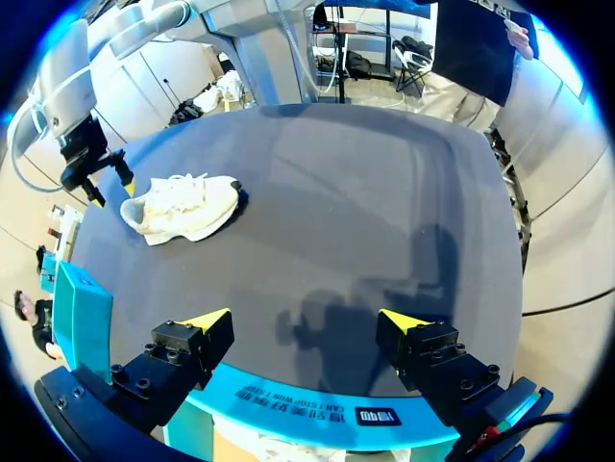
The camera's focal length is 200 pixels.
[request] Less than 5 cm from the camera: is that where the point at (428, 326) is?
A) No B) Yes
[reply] A
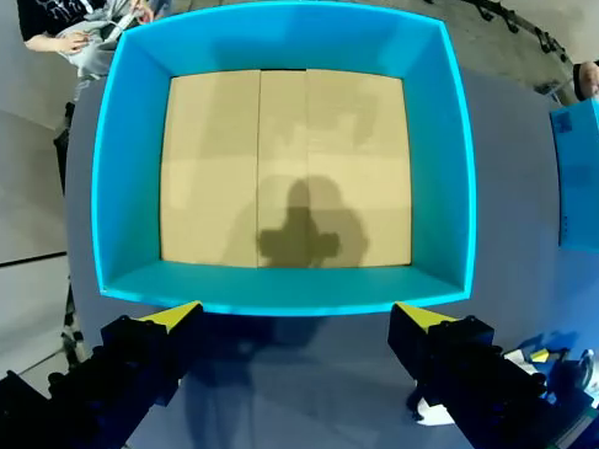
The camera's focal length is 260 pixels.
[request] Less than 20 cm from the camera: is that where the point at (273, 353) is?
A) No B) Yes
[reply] A
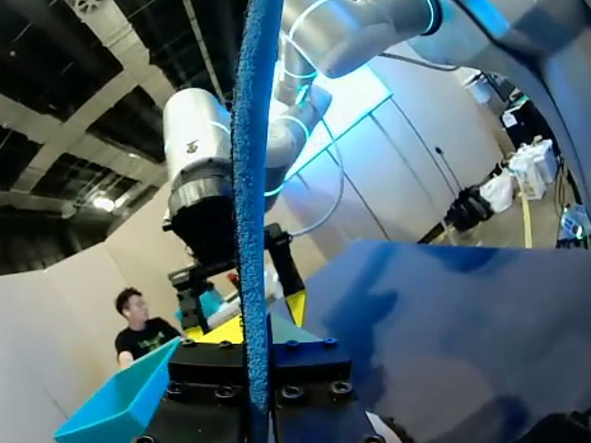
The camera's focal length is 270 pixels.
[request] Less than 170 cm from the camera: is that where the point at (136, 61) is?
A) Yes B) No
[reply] B
